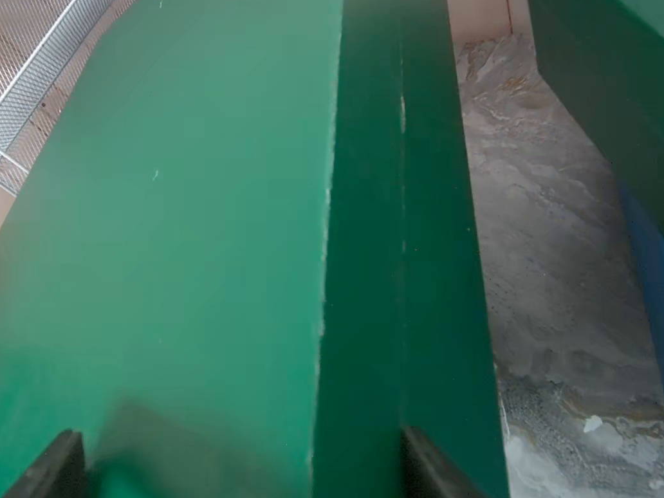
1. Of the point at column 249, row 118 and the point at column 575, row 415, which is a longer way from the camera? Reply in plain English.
Depth comparison of the point at column 249, row 118 and the point at column 575, row 415: the farther is the point at column 575, row 415.
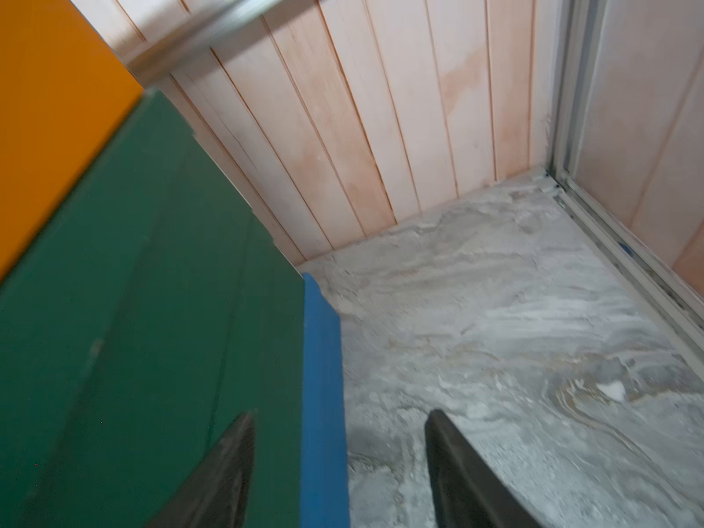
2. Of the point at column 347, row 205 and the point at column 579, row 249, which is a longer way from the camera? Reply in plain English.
Depth comparison of the point at column 347, row 205 and the point at column 579, row 249: the farther is the point at column 347, row 205.
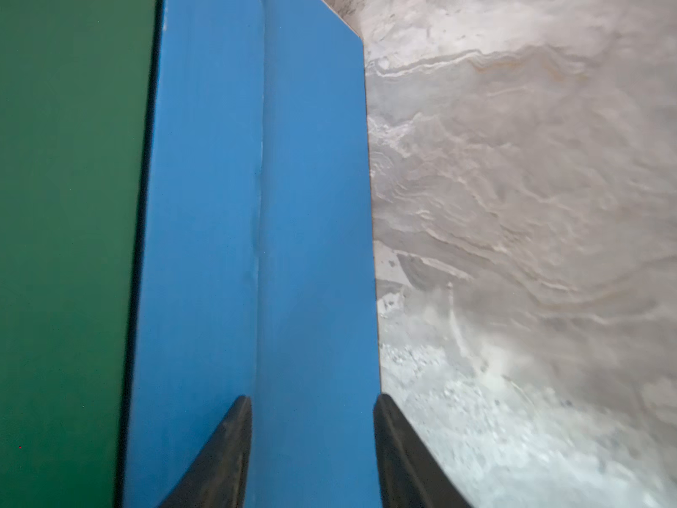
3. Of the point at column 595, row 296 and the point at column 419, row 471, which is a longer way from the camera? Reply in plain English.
Depth comparison of the point at column 595, row 296 and the point at column 419, row 471: the farther is the point at column 595, row 296.
